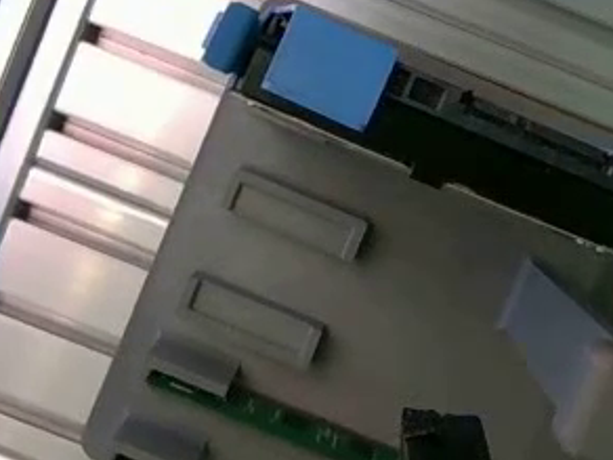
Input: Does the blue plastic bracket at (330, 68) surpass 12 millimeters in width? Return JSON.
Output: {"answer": true}
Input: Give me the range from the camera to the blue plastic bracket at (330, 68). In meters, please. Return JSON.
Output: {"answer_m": 0.19}
